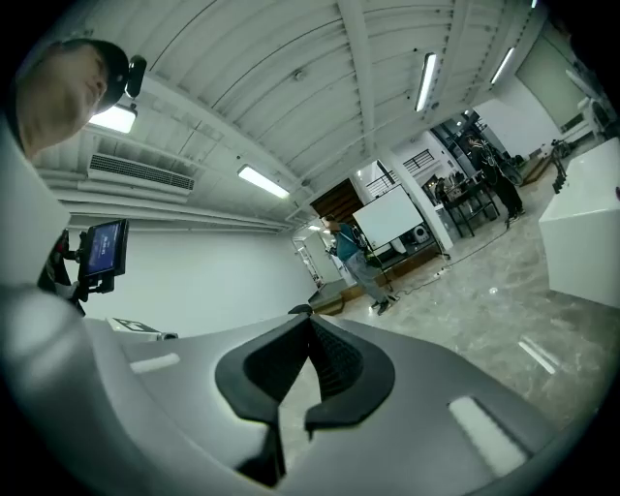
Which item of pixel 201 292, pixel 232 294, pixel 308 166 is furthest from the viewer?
pixel 308 166

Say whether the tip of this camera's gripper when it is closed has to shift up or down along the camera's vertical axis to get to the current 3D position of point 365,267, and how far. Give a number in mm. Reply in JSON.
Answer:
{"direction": "down", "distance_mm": 334}

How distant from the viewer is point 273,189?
2.270 metres

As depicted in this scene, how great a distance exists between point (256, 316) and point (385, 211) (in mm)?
3052

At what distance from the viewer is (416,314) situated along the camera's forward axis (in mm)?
1403

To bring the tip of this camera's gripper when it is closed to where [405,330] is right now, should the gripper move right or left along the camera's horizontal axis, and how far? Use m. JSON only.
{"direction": "right", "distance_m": 1.025}

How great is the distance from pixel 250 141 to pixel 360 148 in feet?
8.134

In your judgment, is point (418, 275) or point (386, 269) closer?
point (418, 275)

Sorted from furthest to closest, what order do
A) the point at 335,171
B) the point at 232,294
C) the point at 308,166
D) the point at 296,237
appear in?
1. the point at 296,237
2. the point at 335,171
3. the point at 308,166
4. the point at 232,294

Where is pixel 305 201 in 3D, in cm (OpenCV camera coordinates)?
(-12.6, -101.9, 351.9)

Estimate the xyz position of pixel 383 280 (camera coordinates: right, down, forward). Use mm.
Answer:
(1585, 838, 2949)

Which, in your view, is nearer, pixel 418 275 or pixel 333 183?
pixel 418 275

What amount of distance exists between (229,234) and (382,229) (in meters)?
3.005

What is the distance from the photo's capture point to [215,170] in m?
1.620

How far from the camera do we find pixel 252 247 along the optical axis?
307.3 centimetres

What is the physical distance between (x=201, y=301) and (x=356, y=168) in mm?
3883

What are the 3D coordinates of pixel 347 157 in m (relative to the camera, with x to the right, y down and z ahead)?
(0.820, -1.907, 2.959)

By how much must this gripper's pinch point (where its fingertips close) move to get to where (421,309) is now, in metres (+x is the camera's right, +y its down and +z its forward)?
(1.345, 0.758, 1.309)

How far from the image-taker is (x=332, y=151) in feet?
8.328

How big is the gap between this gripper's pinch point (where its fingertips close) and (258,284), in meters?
2.870

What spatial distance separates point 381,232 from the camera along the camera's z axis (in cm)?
268.6

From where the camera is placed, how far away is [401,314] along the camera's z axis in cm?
159.4

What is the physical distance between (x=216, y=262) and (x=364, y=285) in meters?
2.381

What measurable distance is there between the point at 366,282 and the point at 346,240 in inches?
27.69

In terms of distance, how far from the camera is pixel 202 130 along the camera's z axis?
111.1cm

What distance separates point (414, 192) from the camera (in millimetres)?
2632
